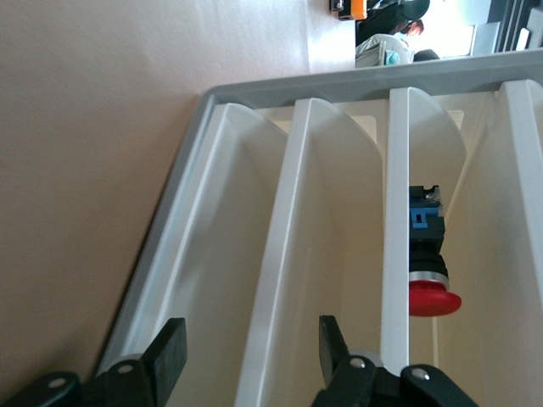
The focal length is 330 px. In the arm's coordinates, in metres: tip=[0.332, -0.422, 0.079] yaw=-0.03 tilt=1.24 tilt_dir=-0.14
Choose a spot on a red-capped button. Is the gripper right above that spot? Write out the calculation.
Red-capped button: pixel (430, 300)
Spot straight below the gripper: (253, 331)
Offset right in the image ≈ 0.045 m
Offset up in the image ≈ 0.007 m
Image right, in the arm's axes = (cos(yaw), sin(yaw)) = (cos(-0.03), sin(-0.03)) = (1.000, -0.030)
Image up, in the arm's axes = (-sin(yaw), cos(yaw)) = (0.030, 1.000)
Move = offset right * image right + offset up * image up = 0.045 * (1.000, -0.030) + 0.007 * (0.030, 1.000) = (0.045, 0.006) m
Goal = tip + move = (0.332, -0.422) + (0.045, 0.006) = (0.377, -0.416) m
Distance to move = sqrt(0.045^2 + 0.006^2) = 0.045 m
Lined up (within 0.02 m)? 0.045 >= 0.02, so no
